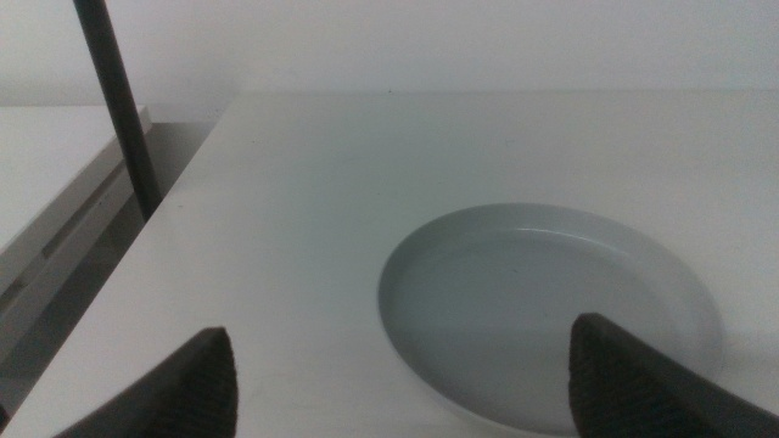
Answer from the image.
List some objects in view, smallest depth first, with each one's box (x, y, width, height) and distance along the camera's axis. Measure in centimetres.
- gray plate: [379, 204, 343, 232]; 32.7 cm
- black metal pole: [73, 0, 89, 220]; 36.9 cm
- white table: [7, 91, 772, 347]; 39.7 cm
- white table: [0, 106, 133, 254]; 46.4 cm

